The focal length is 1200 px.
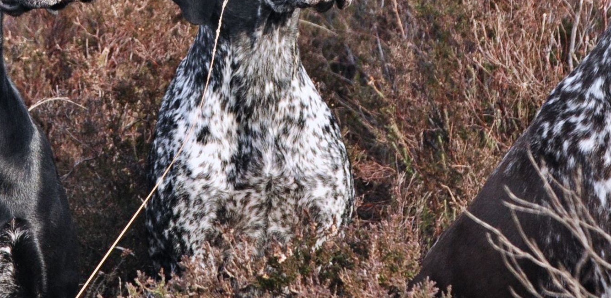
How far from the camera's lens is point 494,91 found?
15.0 ft

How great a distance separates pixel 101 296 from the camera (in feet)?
10.6

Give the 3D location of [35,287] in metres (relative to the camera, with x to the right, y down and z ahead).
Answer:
(-0.67, 0.34, 2.94)

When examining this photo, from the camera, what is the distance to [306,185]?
369cm

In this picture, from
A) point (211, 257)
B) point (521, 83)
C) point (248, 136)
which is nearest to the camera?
point (211, 257)

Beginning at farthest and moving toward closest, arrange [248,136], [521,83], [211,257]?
[521,83], [248,136], [211,257]

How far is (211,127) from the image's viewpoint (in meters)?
3.71

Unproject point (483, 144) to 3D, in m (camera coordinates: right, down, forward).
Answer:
(0.64, -0.02, 4.35)

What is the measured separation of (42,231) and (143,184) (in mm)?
1165

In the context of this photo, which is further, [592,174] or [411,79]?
[411,79]

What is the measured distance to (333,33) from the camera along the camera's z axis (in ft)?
17.4

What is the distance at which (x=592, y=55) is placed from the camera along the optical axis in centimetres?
330

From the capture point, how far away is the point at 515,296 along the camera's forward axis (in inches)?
110

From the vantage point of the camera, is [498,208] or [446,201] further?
[446,201]

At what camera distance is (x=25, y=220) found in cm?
289

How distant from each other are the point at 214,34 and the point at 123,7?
130 cm

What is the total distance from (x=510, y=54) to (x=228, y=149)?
137 cm

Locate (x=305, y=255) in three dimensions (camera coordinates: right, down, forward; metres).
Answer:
(0.00, 0.25, 2.86)

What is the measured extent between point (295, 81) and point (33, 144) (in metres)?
1.09

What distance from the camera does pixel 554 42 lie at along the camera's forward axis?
15.5 ft

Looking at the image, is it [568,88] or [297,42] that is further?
[297,42]

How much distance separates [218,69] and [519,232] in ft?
3.99

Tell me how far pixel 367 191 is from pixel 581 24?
43.2 inches
